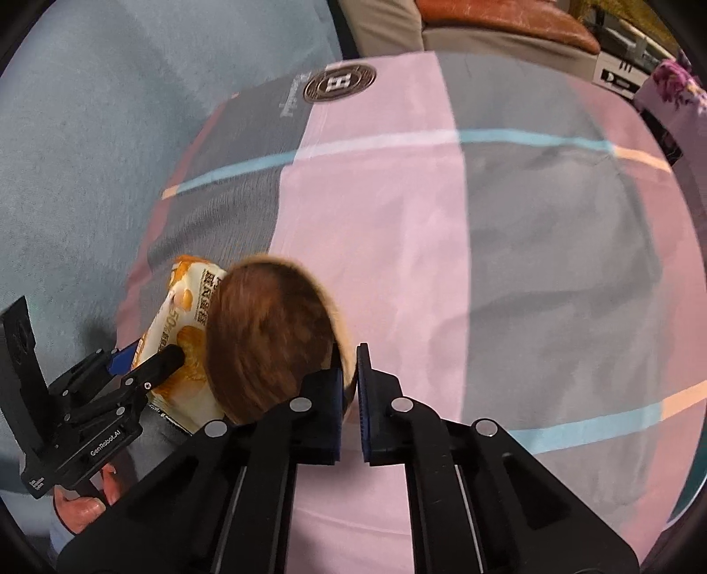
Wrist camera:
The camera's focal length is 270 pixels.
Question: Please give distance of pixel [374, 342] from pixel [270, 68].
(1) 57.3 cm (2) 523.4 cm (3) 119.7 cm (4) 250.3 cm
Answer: 1

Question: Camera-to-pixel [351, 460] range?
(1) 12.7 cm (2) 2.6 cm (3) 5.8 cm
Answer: 1

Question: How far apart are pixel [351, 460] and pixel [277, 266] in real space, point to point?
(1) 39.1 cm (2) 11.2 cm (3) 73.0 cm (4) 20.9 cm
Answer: 2

